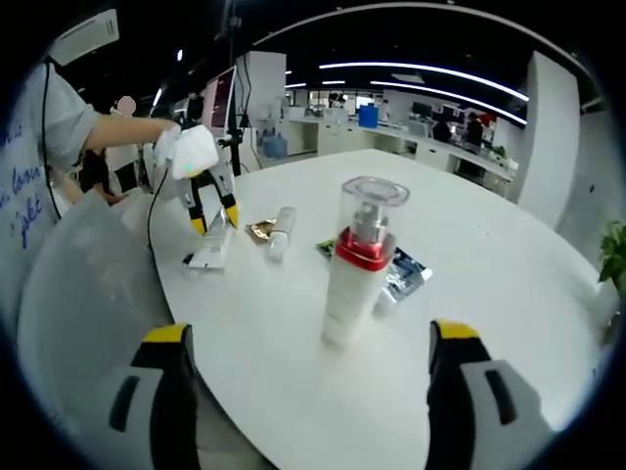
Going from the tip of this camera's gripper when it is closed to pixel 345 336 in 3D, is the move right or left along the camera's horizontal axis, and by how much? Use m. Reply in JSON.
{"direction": "right", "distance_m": 0.023}

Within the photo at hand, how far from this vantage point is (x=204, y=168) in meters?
0.23

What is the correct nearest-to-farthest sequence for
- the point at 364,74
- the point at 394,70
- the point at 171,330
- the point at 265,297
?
the point at 171,330
the point at 265,297
the point at 394,70
the point at 364,74

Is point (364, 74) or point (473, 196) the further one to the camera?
point (364, 74)

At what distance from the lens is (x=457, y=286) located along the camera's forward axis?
0.26m

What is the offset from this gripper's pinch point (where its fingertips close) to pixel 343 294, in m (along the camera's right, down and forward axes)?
(0.013, -0.010, 0.020)

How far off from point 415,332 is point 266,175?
1.912 ft

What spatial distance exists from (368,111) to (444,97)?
2.94m

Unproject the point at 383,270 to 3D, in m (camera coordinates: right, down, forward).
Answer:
(0.049, 0.025, 0.130)

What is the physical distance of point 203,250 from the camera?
29.0 cm

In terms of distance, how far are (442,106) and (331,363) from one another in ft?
17.24

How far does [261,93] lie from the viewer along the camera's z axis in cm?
362.8

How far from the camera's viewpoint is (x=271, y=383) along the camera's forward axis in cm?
15.6

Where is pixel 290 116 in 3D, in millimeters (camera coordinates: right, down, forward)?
(-362, -2139, 3302)

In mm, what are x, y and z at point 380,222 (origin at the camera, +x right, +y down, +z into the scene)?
(41, -6, 117)

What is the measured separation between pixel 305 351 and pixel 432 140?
131.93 inches

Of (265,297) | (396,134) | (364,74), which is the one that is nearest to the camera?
(265,297)

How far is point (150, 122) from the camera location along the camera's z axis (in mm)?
236

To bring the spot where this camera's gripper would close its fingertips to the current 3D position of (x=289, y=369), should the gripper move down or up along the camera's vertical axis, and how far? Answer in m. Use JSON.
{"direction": "down", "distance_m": 0.079}

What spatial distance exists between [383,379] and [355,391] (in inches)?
1.24

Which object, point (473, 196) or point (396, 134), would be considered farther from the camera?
point (396, 134)

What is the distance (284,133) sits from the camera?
3417mm

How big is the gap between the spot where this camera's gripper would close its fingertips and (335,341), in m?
0.09

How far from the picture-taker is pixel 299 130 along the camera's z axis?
347.1cm

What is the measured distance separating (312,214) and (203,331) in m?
0.30

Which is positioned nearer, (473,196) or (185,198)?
(185,198)

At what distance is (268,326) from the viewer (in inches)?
8.34
